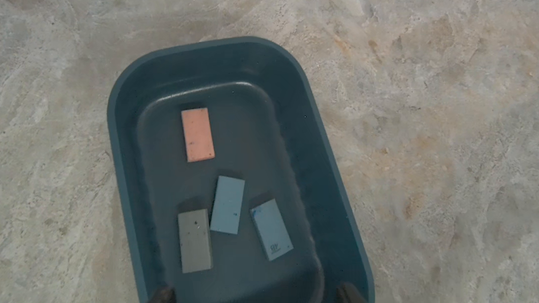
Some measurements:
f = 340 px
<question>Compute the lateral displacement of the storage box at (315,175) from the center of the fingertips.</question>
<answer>right by 5.1 cm</answer>
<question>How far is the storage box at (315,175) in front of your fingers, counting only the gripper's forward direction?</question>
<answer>17.6 cm</answer>
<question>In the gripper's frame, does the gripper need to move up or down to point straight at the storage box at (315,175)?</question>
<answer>down</answer>
